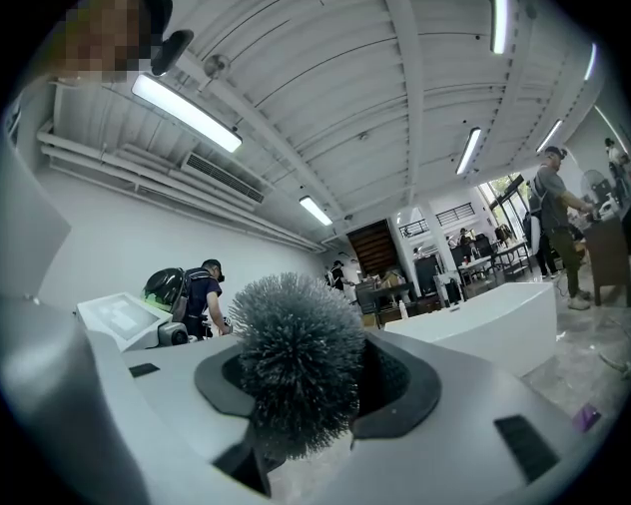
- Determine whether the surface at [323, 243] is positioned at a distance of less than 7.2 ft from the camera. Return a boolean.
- false
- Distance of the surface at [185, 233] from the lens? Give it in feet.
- around 5.6 ft
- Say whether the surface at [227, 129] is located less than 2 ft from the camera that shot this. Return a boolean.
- false
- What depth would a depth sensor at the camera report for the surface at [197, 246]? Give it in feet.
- around 6.0 ft
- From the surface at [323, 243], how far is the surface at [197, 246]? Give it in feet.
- around 9.7 ft
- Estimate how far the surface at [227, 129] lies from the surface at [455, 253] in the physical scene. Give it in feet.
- around 15.7 ft
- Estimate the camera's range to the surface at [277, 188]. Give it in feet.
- around 7.2 ft
